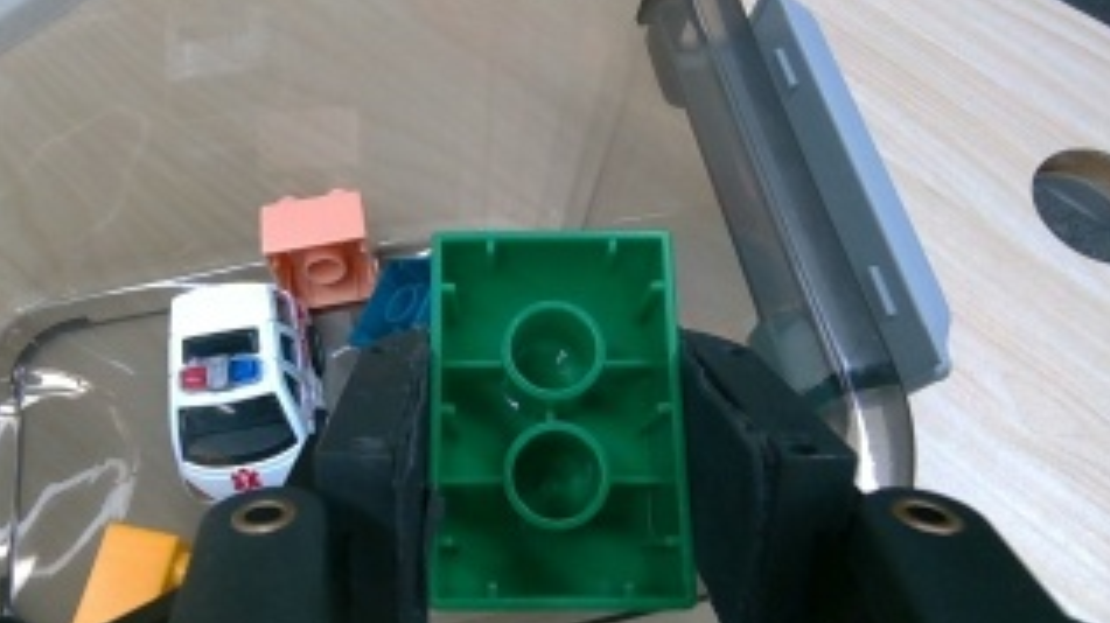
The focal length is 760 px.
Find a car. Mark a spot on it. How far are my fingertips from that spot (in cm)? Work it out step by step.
Where the fingertips would meet: pixel (545, 383), depth ≈ 11.2 cm
Car: pixel (246, 404), depth ≈ 20.5 cm
Ahead = object depth − fingertip depth = 20.5 − 11.2 = 9.3 cm
Right of the fingertips ≈ -7.3 cm
Down from the fingertips ≈ 1.1 cm
Distance = √(ahead² + right² + down²) = √(9.3² + (-7.3)² + 1.1²) = 11.9 cm
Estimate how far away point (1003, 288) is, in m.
0.265
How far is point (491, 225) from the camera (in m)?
0.271
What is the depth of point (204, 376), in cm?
20.4
